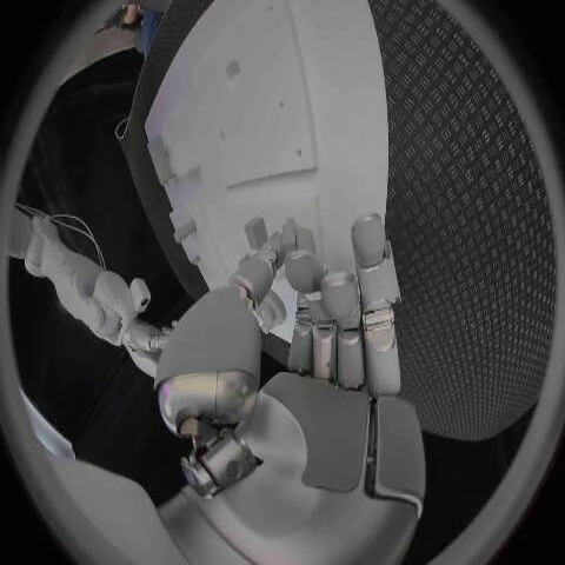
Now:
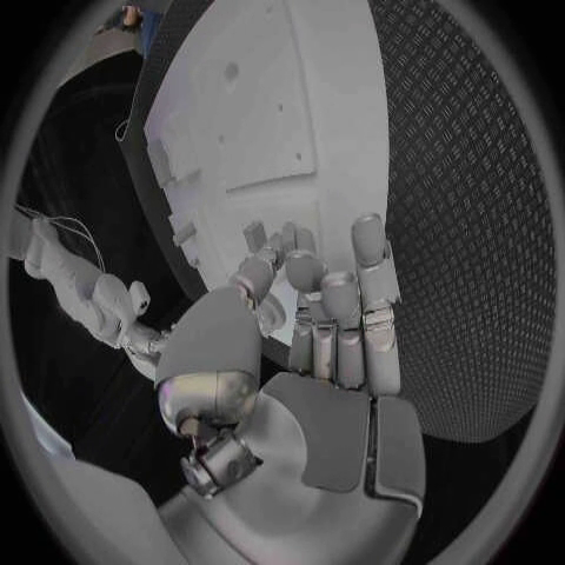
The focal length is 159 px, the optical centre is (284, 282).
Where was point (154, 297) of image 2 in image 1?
[155, 294]
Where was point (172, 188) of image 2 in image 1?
[172, 185]
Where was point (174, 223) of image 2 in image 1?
[175, 219]
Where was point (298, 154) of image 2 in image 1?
[298, 151]
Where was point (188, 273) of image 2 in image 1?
[189, 270]
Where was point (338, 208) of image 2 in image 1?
[338, 205]
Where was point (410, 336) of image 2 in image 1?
[409, 332]
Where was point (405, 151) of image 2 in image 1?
[404, 147]
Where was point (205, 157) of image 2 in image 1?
[206, 154]
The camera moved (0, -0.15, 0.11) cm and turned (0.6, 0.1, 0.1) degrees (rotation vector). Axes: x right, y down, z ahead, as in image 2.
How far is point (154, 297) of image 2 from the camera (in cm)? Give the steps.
In image 1: (155, 294)
Lens distortion: too large to triangulate
Estimated depth ≈ 113.0 cm
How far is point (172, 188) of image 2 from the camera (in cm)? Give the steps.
In image 1: (172, 185)
Lens distortion: too large to triangulate
Estimated depth ≈ 23.5 cm
